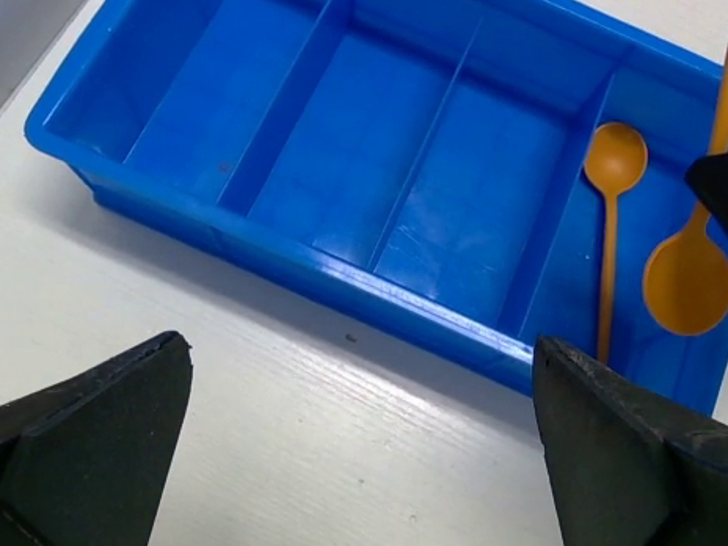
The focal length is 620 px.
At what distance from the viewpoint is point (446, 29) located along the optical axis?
14.70 inches

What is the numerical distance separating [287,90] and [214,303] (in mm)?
126

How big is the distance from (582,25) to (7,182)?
33.8 cm

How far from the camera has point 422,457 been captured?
340 mm

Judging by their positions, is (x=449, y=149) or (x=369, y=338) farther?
(x=449, y=149)

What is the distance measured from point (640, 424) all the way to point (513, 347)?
0.621ft

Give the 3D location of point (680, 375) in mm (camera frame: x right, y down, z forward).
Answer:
(160, 52, 306)

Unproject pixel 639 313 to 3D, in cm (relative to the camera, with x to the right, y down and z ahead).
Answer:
(16.7, 2.4, 36.7)

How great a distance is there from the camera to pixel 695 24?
1.428 feet

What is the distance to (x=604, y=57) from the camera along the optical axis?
342 mm

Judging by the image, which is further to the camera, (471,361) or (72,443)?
(471,361)

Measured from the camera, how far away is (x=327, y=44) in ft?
1.23

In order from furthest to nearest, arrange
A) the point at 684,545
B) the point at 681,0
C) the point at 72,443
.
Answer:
the point at 681,0 → the point at 72,443 → the point at 684,545

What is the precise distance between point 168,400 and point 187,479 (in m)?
0.21

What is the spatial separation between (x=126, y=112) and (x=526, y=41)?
231mm

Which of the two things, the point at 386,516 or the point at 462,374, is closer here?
the point at 386,516

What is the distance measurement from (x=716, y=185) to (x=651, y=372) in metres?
0.13

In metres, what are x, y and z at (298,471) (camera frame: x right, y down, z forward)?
(-0.035, 0.107, 0.333)

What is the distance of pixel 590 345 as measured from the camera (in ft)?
1.18

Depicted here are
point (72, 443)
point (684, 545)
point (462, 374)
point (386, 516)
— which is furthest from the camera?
point (462, 374)

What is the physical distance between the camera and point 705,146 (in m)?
0.37

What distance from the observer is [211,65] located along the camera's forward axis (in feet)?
1.27

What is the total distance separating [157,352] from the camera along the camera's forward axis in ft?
0.43
